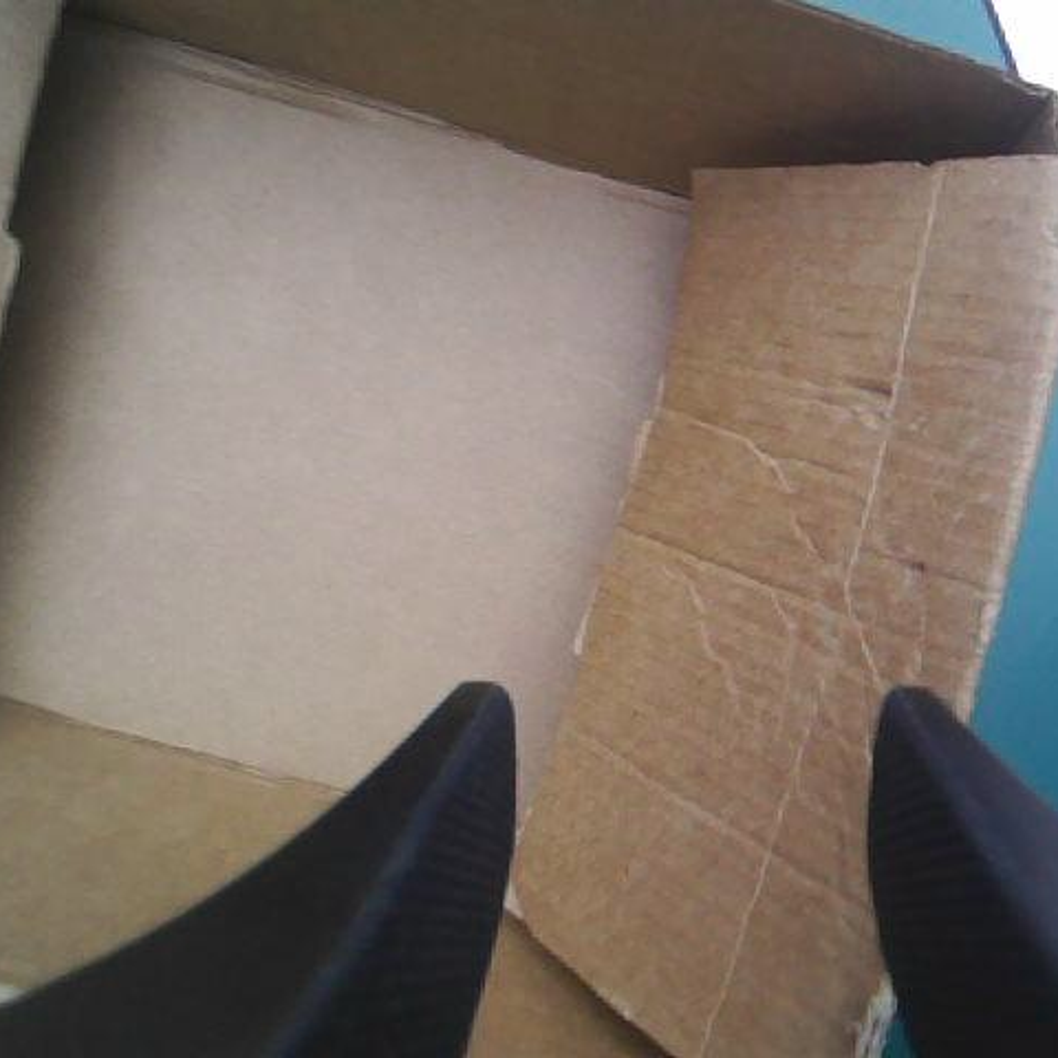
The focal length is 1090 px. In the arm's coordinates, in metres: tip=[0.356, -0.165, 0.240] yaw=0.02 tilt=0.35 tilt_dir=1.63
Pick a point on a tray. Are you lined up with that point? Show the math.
Tray: pixel (311, 397)
Going straight down, the gripper lands at: (692, 590)
Gap right in the picture ≈ -0.102 m
Gap up in the picture ≈ 0.049 m
Picture right, in the arm's axes = (cos(yaw), sin(yaw)) = (cos(0.02), sin(0.02)) = (1.000, 0.020)
Picture up, in the arm's axes = (-sin(yaw), cos(yaw)) = (-0.020, 1.000)
Move = gap right · picture right + gap up · picture up = -0.102 · (1.000, 0.020) + 0.049 · (-0.020, 1.000) = (-0.103, 0.047) m
Goal = tip + move = (0.356, -0.165) + (-0.103, 0.047) = (0.253, -0.118) m
Distance to move = √((-0.103)² + 0.047²) = 0.113 m
Lined up (within 0.02 m)? 0.113 ≥ 0.02, so no
